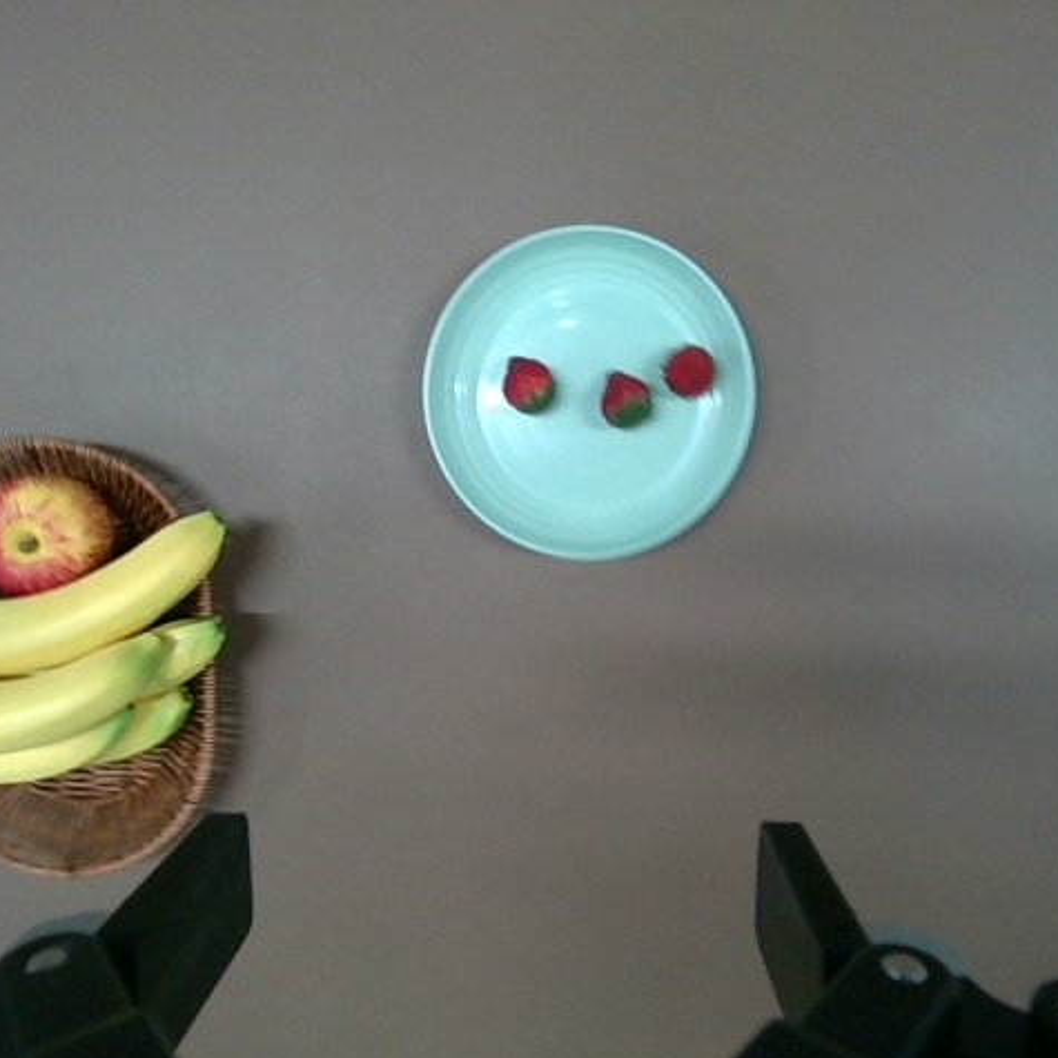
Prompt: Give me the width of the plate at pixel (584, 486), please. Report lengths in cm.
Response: Probably around 20.1 cm.

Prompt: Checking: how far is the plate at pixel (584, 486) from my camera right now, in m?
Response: Somewhere near 0.545 m.

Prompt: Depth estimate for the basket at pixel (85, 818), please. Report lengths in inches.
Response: Somewhere near 22.4 in.

